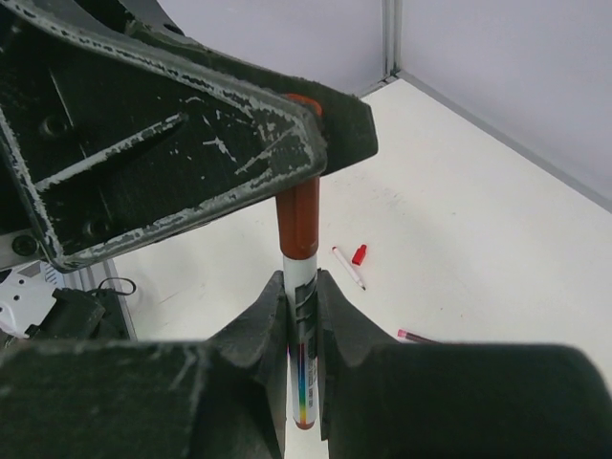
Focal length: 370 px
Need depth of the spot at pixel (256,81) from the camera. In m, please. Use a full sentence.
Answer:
From the lens, the spot at pixel (256,81) is about 0.095 meters away.
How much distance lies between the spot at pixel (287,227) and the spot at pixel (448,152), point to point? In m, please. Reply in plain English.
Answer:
Straight-line distance, the spot at pixel (287,227) to the spot at pixel (448,152): 0.648 meters.
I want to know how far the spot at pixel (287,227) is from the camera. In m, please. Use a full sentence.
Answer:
The spot at pixel (287,227) lies at roughly 0.105 meters from the camera.
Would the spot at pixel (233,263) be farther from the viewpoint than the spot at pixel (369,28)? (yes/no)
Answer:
no
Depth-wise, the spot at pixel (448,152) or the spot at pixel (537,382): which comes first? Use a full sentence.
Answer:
Between the spot at pixel (448,152) and the spot at pixel (537,382), the one that comes first in depth is the spot at pixel (537,382).
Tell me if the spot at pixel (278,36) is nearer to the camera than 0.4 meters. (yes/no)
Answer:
no
